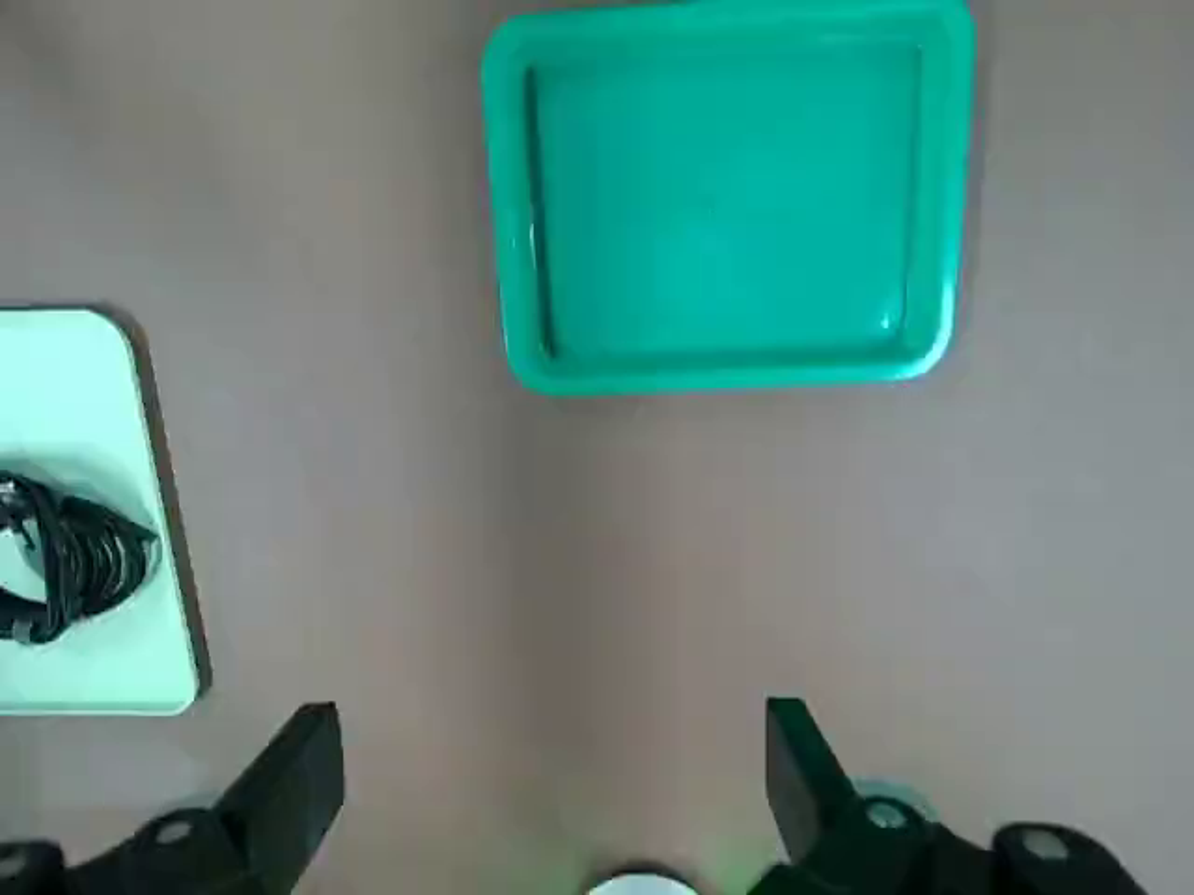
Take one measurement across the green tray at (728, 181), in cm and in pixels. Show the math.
Real size ≈ 33.3 cm
Edge pixels: (493, 205), (963, 183)
Size in the image = sqrt((963 - 493)^2 + (205 - 183)^2) = 471 px
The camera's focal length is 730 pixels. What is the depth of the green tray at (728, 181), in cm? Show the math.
Distance from the camera = focal length * real size / size in the image = 730 * 33.3 / 471 = 51.6 cm
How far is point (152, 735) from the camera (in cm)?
70.5
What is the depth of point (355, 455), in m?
0.611
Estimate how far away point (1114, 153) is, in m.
0.513
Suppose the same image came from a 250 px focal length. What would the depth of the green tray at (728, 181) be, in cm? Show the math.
Distance from the camera = focal length * real size / size in the image = 250 * 33.3 / 471 = 17.7 cm
